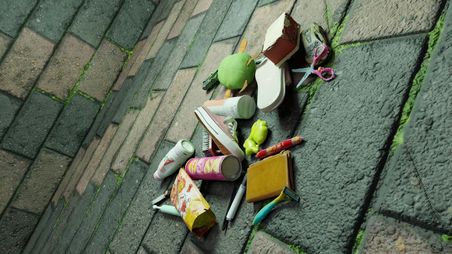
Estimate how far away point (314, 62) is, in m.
0.828
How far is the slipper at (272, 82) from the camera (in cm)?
92.7
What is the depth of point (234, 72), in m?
1.047
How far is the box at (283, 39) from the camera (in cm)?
91.7
